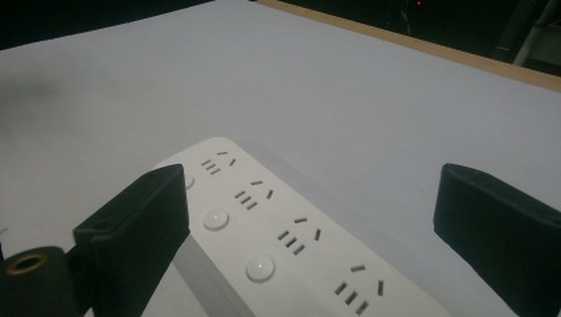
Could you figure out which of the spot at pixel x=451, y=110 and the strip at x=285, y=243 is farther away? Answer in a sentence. Of the two, the spot at pixel x=451, y=110 and the strip at x=285, y=243, the farther is the spot at pixel x=451, y=110.
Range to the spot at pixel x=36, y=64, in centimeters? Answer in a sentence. In camera coordinates, the spot at pixel x=36, y=64 has a depth of 41.5cm.
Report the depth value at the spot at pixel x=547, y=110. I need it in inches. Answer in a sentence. The spot at pixel x=547, y=110 has a depth from the camera of 11.9in.
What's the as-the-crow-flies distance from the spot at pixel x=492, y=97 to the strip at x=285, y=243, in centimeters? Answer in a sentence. The distance from the spot at pixel x=492, y=97 to the strip at x=285, y=243 is 31.3cm.
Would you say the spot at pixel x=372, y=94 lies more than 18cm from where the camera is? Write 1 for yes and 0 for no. 1
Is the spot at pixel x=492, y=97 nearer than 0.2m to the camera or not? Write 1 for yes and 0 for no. 0
